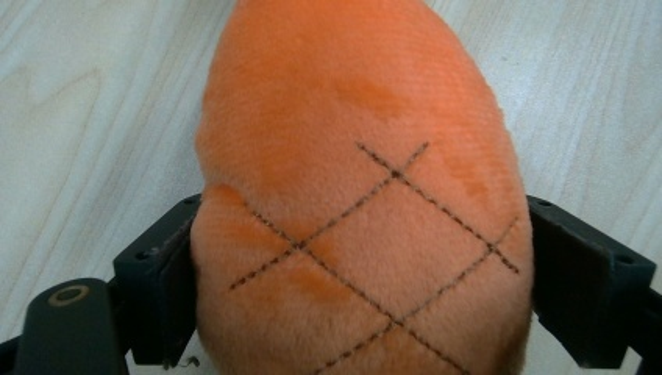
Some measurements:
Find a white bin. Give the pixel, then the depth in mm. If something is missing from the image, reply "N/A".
N/A
